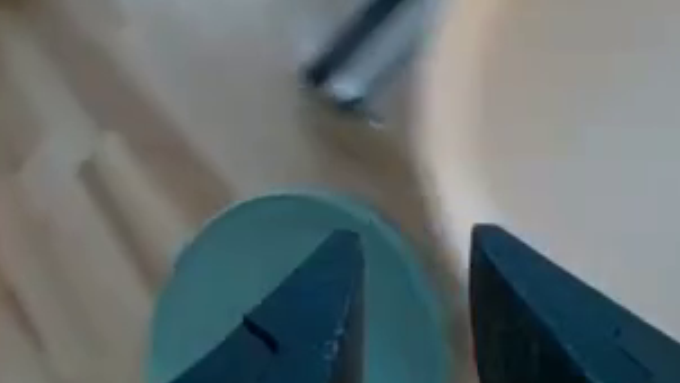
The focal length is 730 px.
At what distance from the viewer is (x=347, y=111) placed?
427 mm

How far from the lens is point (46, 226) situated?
0.519m

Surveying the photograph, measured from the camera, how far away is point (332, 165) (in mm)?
427

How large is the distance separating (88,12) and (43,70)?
57 millimetres

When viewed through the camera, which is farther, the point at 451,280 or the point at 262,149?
the point at 262,149

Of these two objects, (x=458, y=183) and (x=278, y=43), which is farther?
(x=278, y=43)

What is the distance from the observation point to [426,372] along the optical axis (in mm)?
385

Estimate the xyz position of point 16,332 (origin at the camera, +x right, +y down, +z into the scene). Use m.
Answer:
(-0.226, 0.098, 0.520)

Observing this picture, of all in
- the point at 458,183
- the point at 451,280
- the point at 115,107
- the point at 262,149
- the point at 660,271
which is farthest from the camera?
the point at 115,107

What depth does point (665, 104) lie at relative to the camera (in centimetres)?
21.5

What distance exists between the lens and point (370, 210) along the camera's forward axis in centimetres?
41.1

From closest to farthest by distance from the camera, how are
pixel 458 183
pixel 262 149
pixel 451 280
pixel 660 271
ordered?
pixel 660 271, pixel 458 183, pixel 451 280, pixel 262 149

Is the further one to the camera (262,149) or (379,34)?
(262,149)

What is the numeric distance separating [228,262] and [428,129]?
22.7 cm

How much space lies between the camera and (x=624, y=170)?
21.8 centimetres

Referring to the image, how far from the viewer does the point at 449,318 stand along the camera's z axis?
0.383 meters

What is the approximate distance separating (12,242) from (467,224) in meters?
0.407

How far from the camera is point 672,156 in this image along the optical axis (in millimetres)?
212

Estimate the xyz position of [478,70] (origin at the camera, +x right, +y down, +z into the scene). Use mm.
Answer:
(46, -40, 240)

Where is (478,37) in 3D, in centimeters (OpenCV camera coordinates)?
(4.6, -5.1, 23.9)

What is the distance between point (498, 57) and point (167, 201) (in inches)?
11.54

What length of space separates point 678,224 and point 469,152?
0.066 m

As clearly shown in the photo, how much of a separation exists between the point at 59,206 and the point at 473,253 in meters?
0.467
